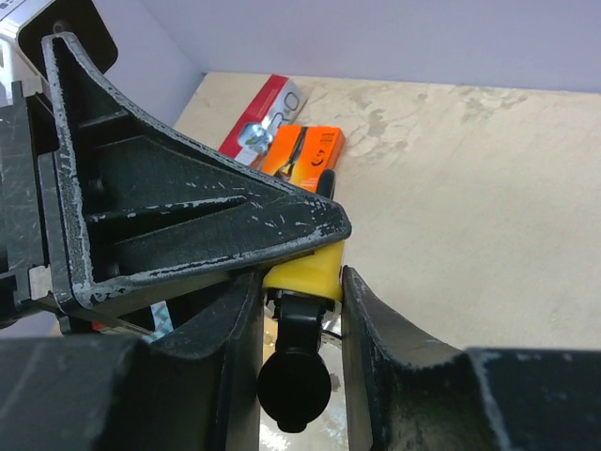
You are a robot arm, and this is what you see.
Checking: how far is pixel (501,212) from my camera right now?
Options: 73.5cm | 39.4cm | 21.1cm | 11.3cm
39.4cm
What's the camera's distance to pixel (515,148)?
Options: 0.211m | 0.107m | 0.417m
0.417m
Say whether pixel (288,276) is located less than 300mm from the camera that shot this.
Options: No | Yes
Yes
